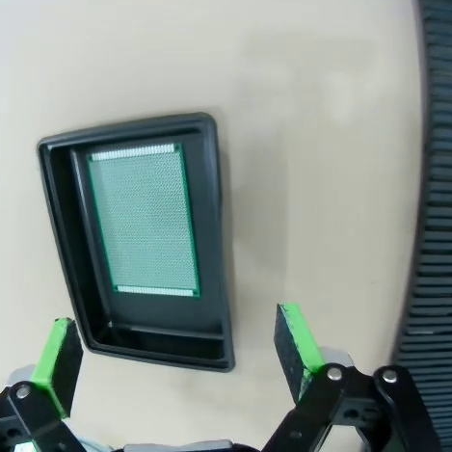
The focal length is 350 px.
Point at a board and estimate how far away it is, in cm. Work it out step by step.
Location: (141, 222)
Edge pixels: (134, 147), (152, 294)
Apparent size = √((152 − 134)² + (294 − 147)²) = 148 px
Real size ≈ 12.0 cm
Depth = focal length × real size ÷ apparent size = 350 × 12.0 ÷ 148 = 28.4 cm
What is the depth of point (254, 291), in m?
0.259
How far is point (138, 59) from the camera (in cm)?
22.5
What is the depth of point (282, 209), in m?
0.232
